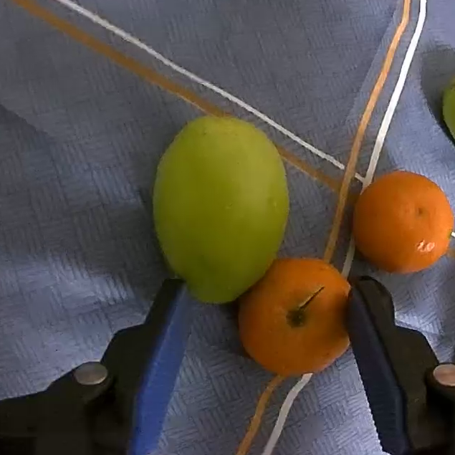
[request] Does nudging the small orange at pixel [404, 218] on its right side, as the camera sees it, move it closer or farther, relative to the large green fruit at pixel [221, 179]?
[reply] closer
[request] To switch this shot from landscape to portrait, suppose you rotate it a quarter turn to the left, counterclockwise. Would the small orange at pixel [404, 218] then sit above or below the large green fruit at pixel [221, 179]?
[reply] above
